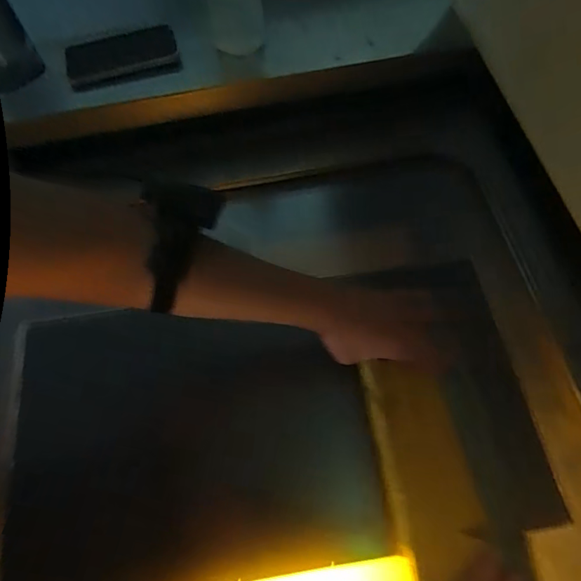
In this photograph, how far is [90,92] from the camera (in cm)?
61.8

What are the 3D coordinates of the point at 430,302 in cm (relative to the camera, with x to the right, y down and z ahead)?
(16.3, 1.4, 54.7)

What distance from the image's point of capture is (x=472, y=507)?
0.486m

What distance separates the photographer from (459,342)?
0.538m

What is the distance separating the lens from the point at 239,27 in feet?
2.295

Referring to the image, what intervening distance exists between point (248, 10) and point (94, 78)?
23.0 cm

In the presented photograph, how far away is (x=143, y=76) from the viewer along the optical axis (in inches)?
24.21

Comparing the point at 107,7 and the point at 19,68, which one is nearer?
the point at 19,68

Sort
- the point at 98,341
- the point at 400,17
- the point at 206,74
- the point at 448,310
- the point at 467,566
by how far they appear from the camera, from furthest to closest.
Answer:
the point at 400,17 > the point at 98,341 > the point at 206,74 > the point at 448,310 > the point at 467,566

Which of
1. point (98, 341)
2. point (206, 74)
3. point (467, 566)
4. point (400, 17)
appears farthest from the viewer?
point (400, 17)

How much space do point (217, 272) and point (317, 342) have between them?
11.11 inches

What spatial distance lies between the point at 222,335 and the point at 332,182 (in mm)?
281

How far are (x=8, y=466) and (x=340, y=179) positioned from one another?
1.877 ft

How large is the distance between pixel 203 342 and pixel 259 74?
0.385 m

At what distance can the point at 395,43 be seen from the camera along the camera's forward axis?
32.88 inches

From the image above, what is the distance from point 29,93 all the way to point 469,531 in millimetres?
738

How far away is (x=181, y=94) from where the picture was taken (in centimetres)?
62.7

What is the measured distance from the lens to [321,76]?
62.8cm

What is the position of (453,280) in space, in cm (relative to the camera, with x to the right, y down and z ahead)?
(19.2, -1.2, 55.5)

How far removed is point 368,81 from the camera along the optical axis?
2.068 ft

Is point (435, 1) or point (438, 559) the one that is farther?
point (435, 1)

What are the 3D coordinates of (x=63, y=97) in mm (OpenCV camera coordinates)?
(-299, -253, 620)

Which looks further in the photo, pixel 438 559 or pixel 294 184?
pixel 294 184
